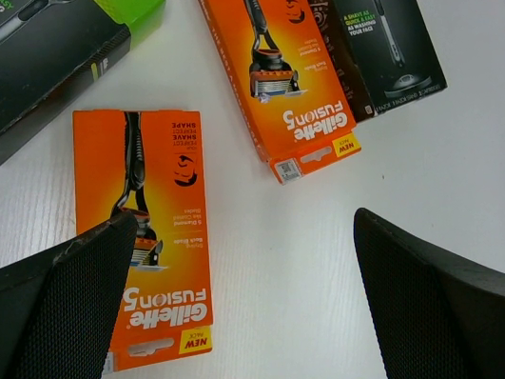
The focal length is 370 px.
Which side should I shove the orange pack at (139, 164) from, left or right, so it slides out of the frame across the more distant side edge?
Left.
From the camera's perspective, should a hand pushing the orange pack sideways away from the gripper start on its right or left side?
Right.
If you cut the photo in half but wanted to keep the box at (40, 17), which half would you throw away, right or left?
Right.
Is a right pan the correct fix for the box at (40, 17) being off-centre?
No.
